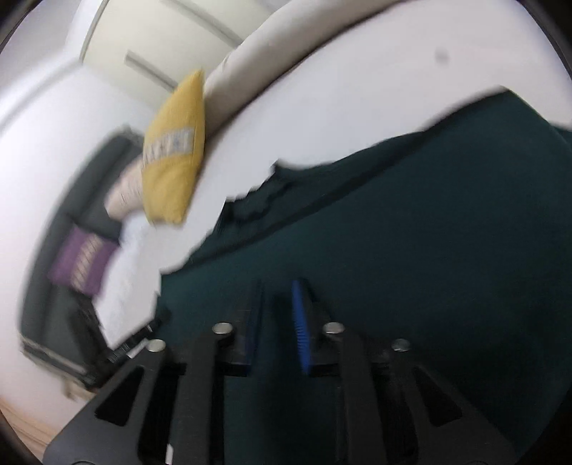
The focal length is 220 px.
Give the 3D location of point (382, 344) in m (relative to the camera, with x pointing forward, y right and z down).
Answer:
(0.068, 0.039, 0.043)

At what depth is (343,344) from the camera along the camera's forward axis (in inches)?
2.75

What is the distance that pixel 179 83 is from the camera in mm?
1724

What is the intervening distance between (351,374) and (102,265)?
1577 millimetres

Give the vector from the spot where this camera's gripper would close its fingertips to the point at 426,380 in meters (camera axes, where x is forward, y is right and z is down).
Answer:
(-0.082, 0.047, 0.013)

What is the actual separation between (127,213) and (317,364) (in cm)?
122.0

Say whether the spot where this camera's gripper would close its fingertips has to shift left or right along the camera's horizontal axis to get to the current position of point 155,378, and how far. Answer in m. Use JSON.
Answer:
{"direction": "left", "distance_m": 0.040}

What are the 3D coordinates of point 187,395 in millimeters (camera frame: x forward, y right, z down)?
(45, -25, 46)

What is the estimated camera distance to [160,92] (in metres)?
1.801

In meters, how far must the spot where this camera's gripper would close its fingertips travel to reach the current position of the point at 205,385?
0.083

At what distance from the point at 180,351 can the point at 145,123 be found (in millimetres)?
2654

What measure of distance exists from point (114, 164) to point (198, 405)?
2080mm

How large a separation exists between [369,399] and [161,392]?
63 mm

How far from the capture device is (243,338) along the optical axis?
7.8cm

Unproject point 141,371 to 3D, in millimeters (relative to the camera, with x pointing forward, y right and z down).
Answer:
(54, -48, 49)

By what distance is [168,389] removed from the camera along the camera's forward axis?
2.06 inches

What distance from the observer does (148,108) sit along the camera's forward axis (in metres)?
1.965

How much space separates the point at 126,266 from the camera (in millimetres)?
889

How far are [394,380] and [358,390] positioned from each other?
1.4 cm

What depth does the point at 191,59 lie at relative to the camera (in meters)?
1.503

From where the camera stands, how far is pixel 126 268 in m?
0.866
